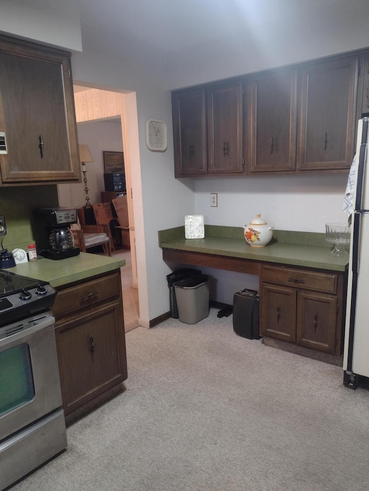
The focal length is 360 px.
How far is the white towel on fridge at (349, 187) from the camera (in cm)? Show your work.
Opposite edges: (353, 157), (349, 217)
Physical span ≈ 39.2 cm
Span in the image = √((353 - 349)² + (217 - 157)²) = 60 px
Depth = focal length · physical span / span in the image = 360 · 39.2 / 60 = 235.2 cm
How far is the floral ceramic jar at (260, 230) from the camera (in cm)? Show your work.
Opposite edges: (246, 242), (267, 223)
Physical span ≈ 23.8 cm
Span in the image = √((267 - 246)² + (242 - 223)²) = 28 px
Depth = focal length · physical span / span in the image = 360 · 23.8 / 28 = 306.0 cm
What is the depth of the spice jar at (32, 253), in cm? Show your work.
Opposite edges: (31, 244), (33, 261)
Physical span ≈ 11.0 cm
Span in the image = √((33 - 31)² + (261 - 244)²) = 17 px
Depth = focal length · physical span / span in the image = 360 · 11.0 / 17 = 232.9 cm
